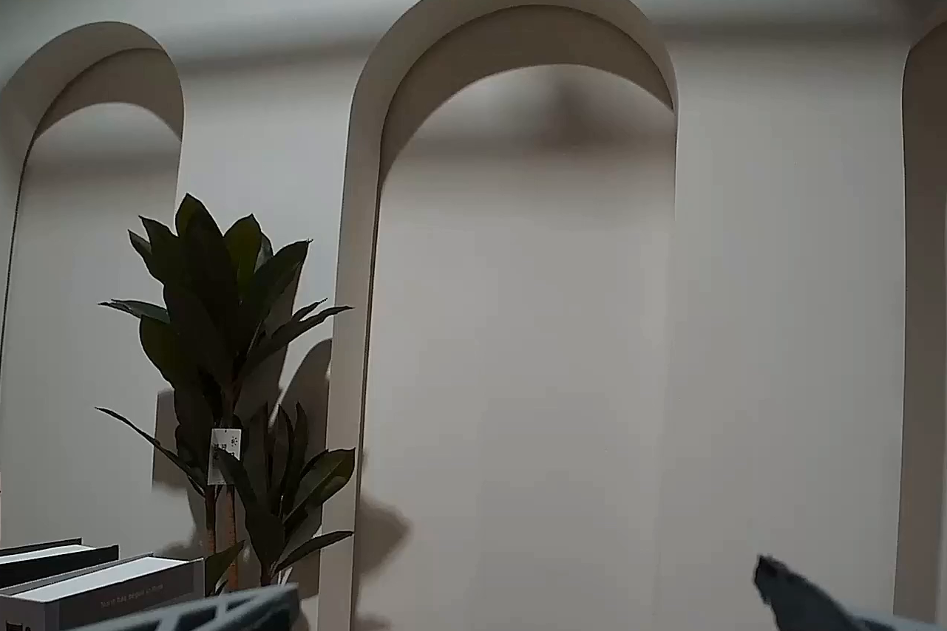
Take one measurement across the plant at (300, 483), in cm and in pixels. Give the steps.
Real size ≈ 26.5 cm
Endpoints: (242, 503), (354, 465)
Apparent size = √((354 - 242)² + (503 - 465)²) = 118 px
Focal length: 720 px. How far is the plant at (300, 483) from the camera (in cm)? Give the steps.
Depth = focal length · real size / apparent size = 720 · 26.5 / 118 = 161.7 cm
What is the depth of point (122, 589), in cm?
43.3
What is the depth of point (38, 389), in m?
2.095
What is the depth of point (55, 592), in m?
0.392
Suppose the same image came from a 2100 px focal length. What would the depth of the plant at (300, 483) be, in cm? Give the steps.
Depth = focal length · real size / apparent size = 2100 · 26.5 / 118 = 471.6 cm
